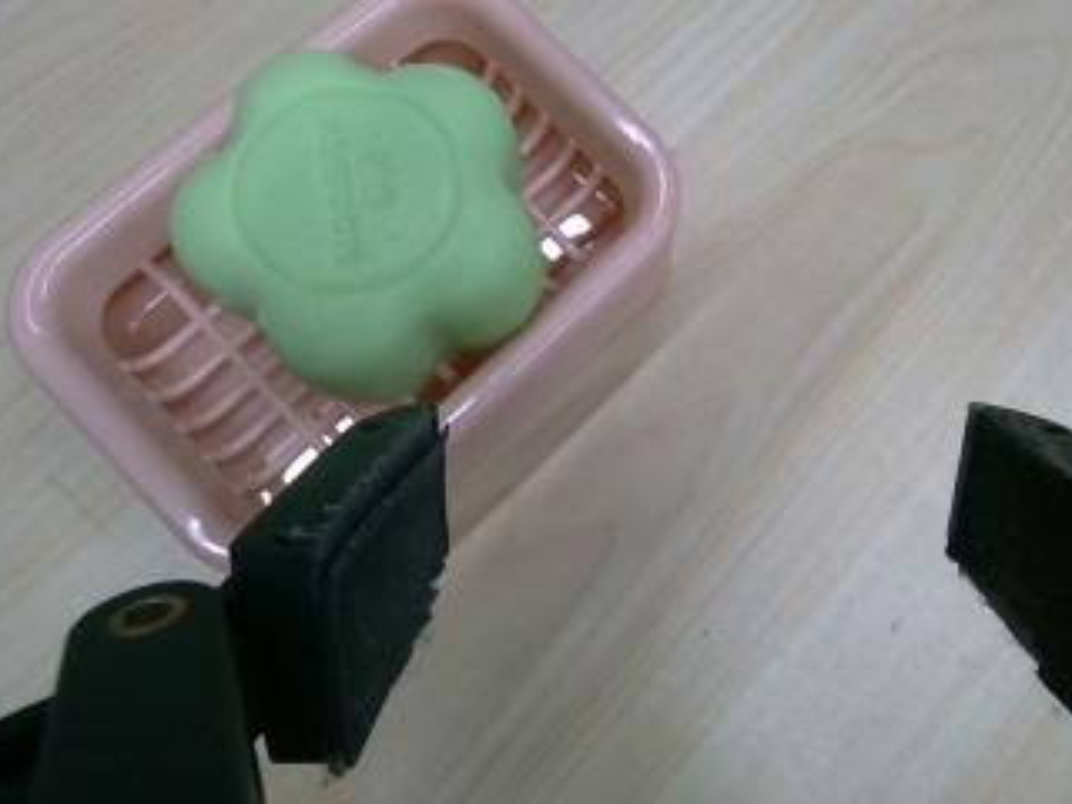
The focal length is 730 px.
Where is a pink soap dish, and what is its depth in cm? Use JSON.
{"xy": [159, 370], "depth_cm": 15.1}
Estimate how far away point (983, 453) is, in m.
0.09
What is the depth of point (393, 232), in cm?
12.4
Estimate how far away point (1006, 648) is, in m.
0.17
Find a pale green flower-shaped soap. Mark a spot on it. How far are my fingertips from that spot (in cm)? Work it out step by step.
Where the fingertips would meet: at (698, 450), depth ≈ 11.4 cm
Pale green flower-shaped soap: at (353, 226), depth ≈ 12.4 cm
Forward = object depth - fingertip depth = 12.4 - 11.4 = 1.0 cm
Right of the fingertips ≈ -5.8 cm
Down from the fingertips ≈ -3.8 cm
Distance = √(forward² + right² + down²) = √(1.0² + (-5.8)² + (-3.8)²) = 7.0 cm
